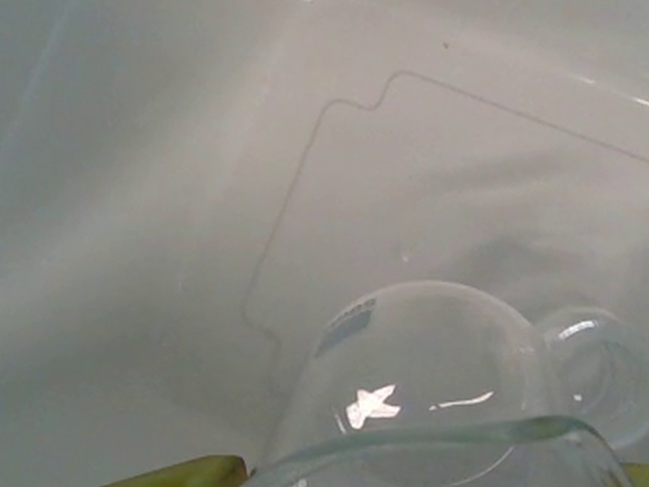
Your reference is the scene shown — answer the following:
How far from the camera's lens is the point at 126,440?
297 mm

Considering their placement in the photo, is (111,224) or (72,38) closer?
(72,38)

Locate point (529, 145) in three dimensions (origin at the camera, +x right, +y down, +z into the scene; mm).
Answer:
(81, -38, 280)

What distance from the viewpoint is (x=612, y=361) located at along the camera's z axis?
0.196 meters

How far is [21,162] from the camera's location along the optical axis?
199 mm

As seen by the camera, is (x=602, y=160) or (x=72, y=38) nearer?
(x=72, y=38)

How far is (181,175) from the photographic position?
282mm

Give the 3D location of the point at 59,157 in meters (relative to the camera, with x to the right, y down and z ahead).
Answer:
(-0.072, -0.024, 0.211)

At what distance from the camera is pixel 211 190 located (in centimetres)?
29.6

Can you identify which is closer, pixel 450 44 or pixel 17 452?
pixel 17 452

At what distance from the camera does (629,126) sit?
0.275 metres

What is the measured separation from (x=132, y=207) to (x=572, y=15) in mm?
166

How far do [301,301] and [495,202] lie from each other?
85 mm

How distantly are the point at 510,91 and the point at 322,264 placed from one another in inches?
3.97

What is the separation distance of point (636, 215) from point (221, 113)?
0.165 meters

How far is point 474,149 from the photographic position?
0.930ft

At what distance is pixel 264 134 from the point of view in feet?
0.975
